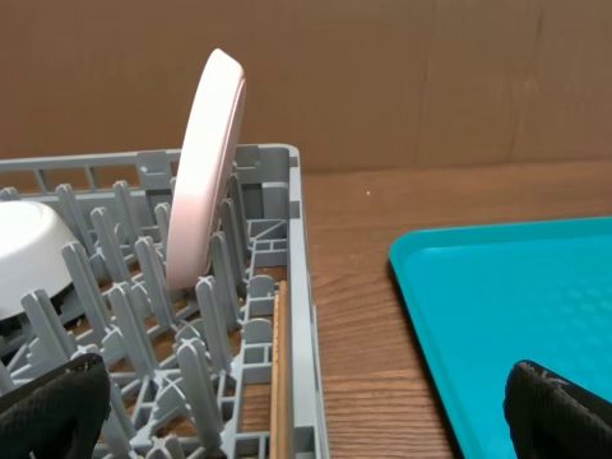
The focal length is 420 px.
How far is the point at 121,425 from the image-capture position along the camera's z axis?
22.8 cm

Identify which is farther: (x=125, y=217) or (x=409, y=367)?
(x=125, y=217)

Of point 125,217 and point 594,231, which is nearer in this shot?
point 125,217

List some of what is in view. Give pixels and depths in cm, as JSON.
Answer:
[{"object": "wooden stick", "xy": [278, 370], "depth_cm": 26.6}]

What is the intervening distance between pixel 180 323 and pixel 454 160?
464 mm

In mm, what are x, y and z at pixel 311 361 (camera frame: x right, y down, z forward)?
(2, 56, 175)

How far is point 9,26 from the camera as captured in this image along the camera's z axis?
500 mm

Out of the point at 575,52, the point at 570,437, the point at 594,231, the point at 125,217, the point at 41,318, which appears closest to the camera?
the point at 570,437

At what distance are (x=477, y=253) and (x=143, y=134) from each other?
1.505 feet

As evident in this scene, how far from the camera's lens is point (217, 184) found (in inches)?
9.76

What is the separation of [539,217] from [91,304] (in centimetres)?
46.5

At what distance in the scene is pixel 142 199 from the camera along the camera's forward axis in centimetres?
43.8

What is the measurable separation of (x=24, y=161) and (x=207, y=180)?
28.0cm

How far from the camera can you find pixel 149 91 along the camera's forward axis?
0.547 meters

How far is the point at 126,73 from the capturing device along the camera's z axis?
0.534m

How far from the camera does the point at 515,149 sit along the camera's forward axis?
0.607 m

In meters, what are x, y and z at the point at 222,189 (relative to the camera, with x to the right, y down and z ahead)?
(-0.055, -0.027, 0.276)

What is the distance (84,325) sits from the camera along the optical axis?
0.338 metres
